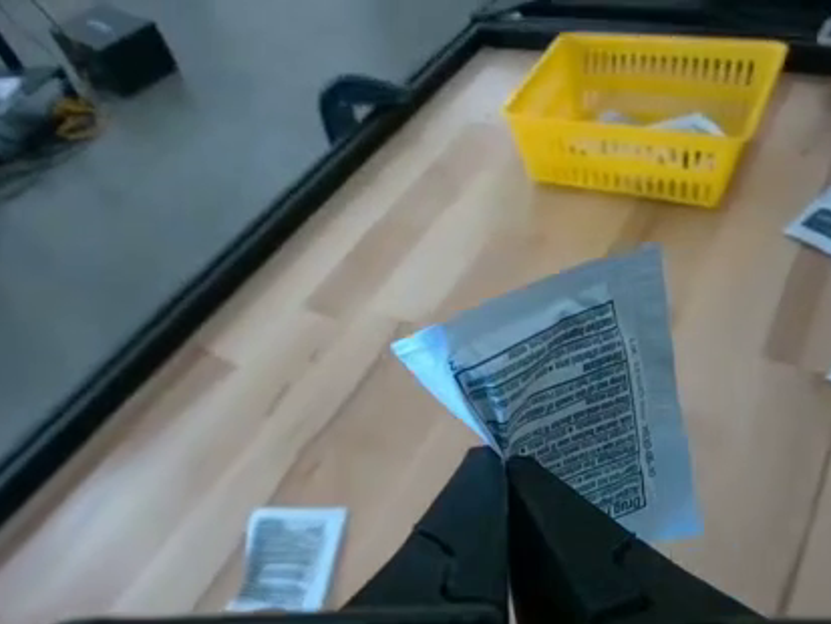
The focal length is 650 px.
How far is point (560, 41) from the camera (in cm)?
45.8
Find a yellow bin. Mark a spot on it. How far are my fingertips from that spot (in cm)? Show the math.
Where the fingertips would meet: pixel (513, 482), depth ≈ 11.0 cm
Yellow bin: pixel (644, 79), depth ≈ 45.7 cm
Ahead = object depth - fingertip depth = 45.7 - 11.0 = 34.7 cm
Right of the fingertips ≈ 12.5 cm
Down from the fingertips ≈ -22.2 cm
Straight-line distance = sqrt(ahead^2 + right^2 + down^2) = sqrt(34.7^2 + 12.5^2 + (-22.2)^2) = 43.0 cm
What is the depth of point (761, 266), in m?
0.365
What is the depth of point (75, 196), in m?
2.337
